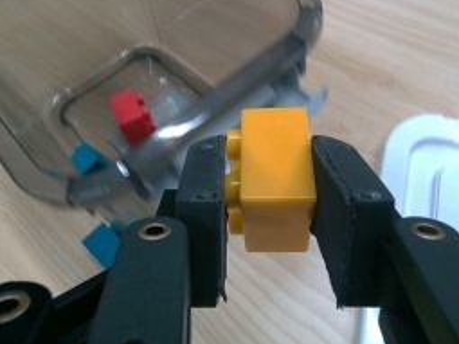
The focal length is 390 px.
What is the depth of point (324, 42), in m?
0.355
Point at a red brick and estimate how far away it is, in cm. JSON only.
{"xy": [132, 116], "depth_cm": 28.9}
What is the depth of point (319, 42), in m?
0.356
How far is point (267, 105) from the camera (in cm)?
18.4
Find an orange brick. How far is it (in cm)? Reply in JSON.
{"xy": [272, 177], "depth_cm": 9.0}
